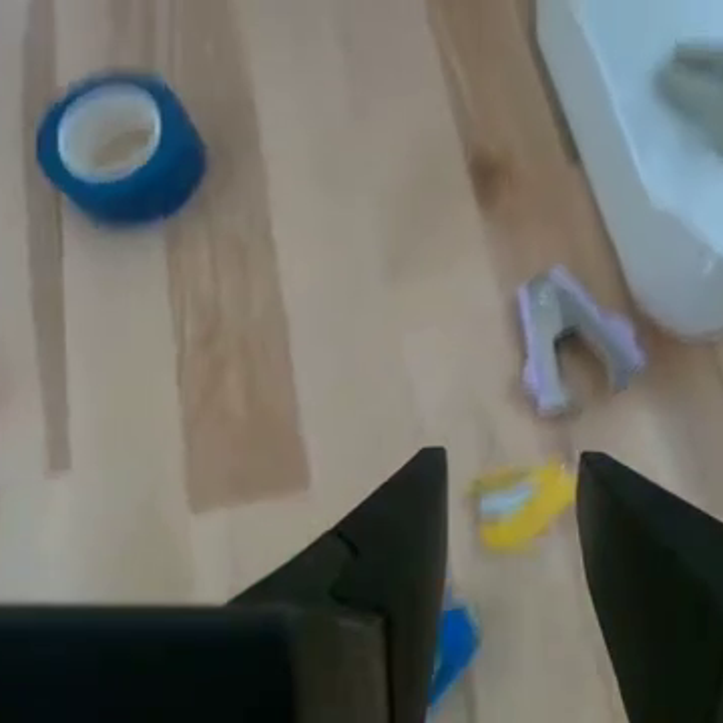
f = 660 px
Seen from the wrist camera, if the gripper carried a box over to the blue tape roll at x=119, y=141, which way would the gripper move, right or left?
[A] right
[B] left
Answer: B
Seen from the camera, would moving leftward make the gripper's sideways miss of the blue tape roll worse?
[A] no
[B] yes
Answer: A
